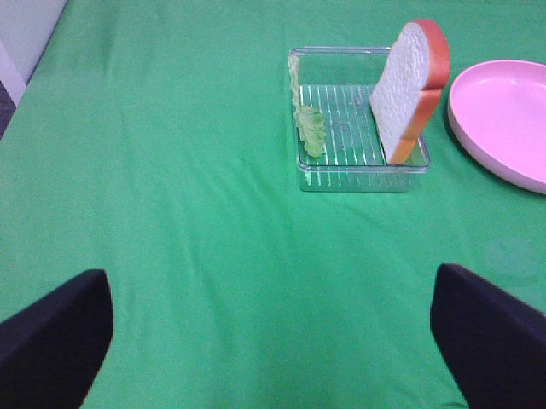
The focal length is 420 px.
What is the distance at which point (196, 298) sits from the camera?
38.2 cm

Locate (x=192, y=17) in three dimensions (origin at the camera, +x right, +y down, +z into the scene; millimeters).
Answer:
(-118, -253, 635)

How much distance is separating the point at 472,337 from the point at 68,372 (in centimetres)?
9.4

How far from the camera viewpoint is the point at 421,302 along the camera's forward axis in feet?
1.276

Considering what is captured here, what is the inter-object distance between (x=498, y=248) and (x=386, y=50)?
0.265 metres

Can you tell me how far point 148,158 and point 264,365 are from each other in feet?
0.836

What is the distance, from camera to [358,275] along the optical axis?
40.1 centimetres

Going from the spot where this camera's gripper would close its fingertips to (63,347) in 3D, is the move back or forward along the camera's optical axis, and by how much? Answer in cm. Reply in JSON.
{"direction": "back", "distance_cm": 2.6}

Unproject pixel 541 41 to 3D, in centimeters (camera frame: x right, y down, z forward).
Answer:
(40.3, -21.6, 63.4)

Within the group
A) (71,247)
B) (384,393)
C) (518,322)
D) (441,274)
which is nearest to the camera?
(518,322)

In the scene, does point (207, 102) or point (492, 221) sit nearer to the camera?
point (492, 221)

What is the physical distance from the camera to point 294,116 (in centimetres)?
45.6

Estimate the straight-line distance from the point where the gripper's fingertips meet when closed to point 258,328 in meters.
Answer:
0.266

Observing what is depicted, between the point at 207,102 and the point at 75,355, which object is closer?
the point at 75,355

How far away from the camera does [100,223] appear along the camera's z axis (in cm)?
42.3

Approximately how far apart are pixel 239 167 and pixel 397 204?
17.7cm

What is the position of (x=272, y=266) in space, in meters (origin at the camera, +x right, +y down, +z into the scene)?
(0.001, 0.077, 0.403)

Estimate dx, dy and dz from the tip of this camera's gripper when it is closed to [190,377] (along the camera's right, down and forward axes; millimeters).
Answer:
(-66, 124, 225)

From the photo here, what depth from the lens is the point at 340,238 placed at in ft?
1.392

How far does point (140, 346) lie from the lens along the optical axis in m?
0.357

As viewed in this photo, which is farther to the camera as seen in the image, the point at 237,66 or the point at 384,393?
the point at 237,66

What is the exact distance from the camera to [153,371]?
347 mm

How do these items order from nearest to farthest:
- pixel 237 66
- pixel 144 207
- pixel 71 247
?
pixel 71 247 → pixel 144 207 → pixel 237 66

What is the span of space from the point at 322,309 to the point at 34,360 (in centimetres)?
32.1

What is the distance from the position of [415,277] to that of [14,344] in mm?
378

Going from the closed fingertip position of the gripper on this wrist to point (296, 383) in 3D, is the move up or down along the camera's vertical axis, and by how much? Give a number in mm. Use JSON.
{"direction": "down", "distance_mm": 130}

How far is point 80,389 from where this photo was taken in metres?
0.103
